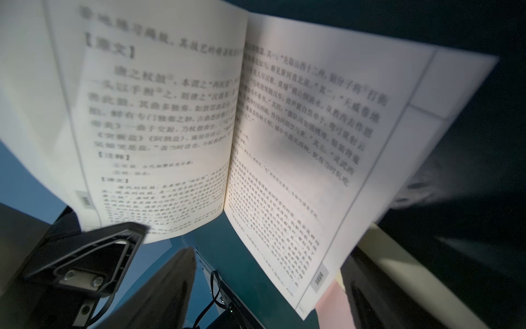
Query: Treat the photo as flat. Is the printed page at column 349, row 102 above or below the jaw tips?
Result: Above
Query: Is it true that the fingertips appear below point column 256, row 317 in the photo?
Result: No
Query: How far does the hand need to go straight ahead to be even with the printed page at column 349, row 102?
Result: Approx. 1.8cm
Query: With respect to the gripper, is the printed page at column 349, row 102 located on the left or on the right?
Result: Right
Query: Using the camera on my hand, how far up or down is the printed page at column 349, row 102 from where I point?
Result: 7.3cm up
